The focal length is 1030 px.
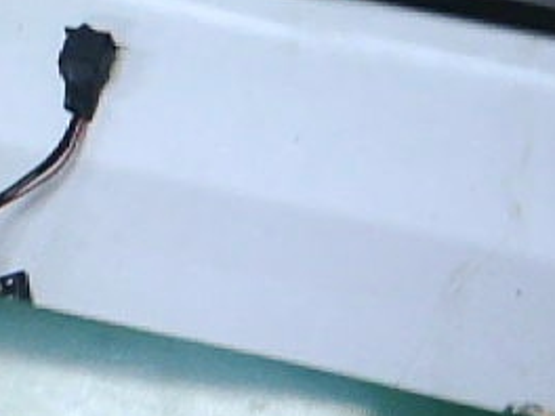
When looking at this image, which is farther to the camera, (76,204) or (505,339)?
(76,204)

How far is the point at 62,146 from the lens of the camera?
44.0cm

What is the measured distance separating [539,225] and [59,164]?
0.658 feet

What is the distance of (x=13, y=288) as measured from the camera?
0.423m

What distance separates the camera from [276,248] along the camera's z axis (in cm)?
42.4

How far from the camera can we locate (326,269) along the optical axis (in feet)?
1.374

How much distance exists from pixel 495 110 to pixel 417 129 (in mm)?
34

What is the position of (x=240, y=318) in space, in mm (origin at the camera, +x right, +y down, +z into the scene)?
(-14, 43, 415)

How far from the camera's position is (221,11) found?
0.463m

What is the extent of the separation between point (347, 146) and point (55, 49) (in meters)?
0.141

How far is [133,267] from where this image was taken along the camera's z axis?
427mm

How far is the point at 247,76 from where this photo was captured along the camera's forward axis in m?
0.451

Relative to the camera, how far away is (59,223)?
0.437 m

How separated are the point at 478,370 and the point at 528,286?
0.039m

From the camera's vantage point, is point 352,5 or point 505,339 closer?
point 505,339

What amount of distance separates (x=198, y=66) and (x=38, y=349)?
0.160 m

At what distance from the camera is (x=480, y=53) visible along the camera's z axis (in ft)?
1.460

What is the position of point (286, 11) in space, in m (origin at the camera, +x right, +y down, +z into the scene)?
(0.004, -0.089, 0.460)

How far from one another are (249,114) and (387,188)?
6.9 centimetres

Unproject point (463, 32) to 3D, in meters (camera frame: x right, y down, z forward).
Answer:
(0.083, -0.078, 0.449)

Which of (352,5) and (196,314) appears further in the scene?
(352,5)
